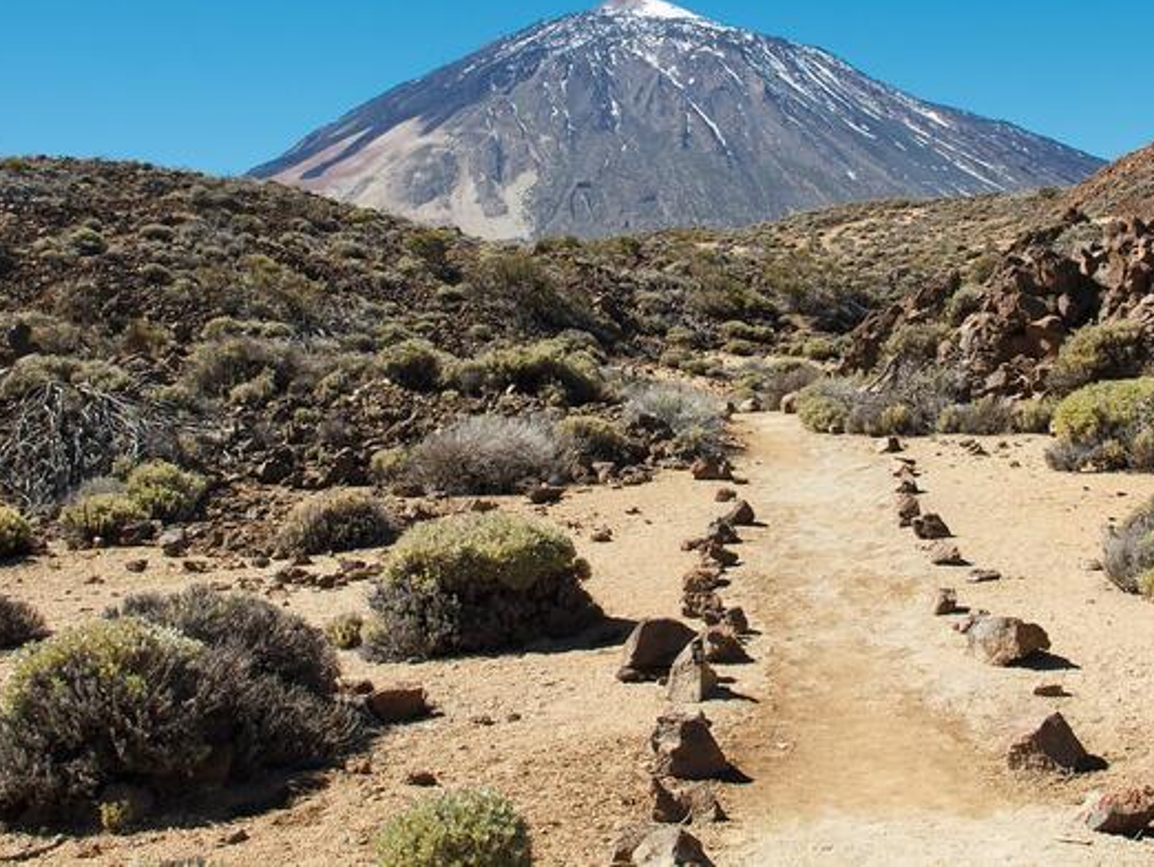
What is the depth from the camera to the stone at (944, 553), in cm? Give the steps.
Edge pixels: (926, 553), (962, 553)
True span across the line of sight ≈ 30.0 cm
Apparent span = 962 - 926 = 36 px
Focal length ≈ 1120 px
Distance = focal length · true span / apparent span = 1120 · 30.0 / 36 = 933.3 cm
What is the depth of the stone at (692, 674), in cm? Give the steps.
Edge pixels: (693, 638), (693, 704)
True span across the line of sight ≈ 38.2 cm
Apparent span = 704 - 638 = 66 px
Distance = focal length · true span / apparent span = 1120 · 38.2 / 66 = 648.2 cm
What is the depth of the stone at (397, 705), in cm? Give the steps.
Edge pixels: (366, 709), (428, 699)
True span across the line of sight ≈ 35.7 cm
Apparent span = √((428 - 366)² + (709 - 699)²) = 63 px
Distance = focal length · true span / apparent span = 1120 · 35.7 / 63 = 634.7 cm
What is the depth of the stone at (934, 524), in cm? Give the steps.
Edge pixels: (910, 527), (949, 527)
True span across the line of sight ≈ 34.6 cm
Apparent span = 949 - 910 = 39 px
Distance = focal length · true span / apparent span = 1120 · 34.6 / 39 = 993.6 cm
